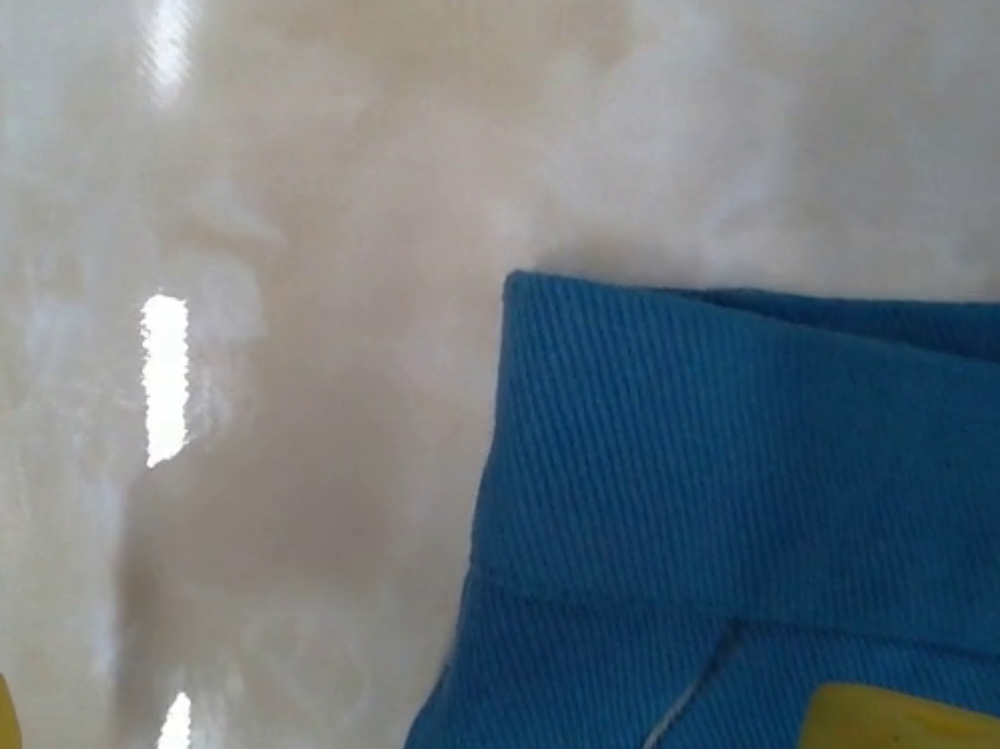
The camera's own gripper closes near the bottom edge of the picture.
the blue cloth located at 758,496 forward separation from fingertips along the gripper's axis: 0.022 meters
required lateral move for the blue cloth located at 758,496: Right
